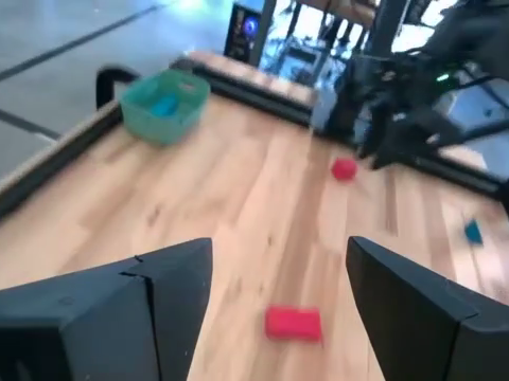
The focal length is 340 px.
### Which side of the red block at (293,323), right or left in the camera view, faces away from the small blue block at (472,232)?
left

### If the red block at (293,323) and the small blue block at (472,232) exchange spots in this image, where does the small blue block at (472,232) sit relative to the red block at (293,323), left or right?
left

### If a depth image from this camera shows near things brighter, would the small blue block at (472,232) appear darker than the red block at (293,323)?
yes

